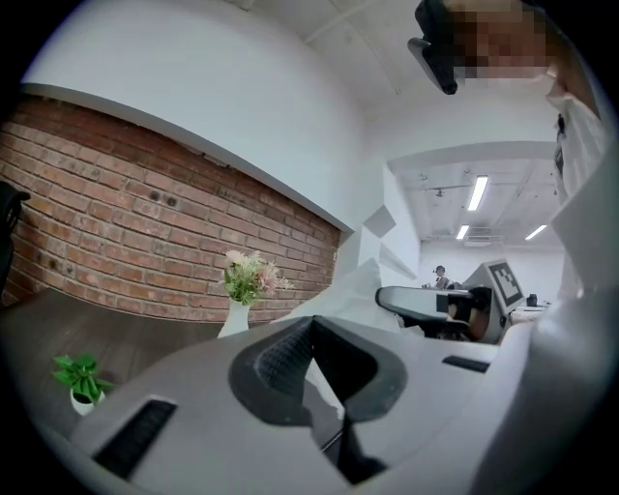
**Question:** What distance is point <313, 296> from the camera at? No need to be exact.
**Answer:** 98 cm

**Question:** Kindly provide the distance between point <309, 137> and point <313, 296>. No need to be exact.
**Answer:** 101 cm

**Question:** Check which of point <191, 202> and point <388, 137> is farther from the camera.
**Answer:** Point <388, 137>

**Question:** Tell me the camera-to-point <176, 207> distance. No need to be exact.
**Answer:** 43 cm

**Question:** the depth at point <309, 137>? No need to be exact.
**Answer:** 74 cm

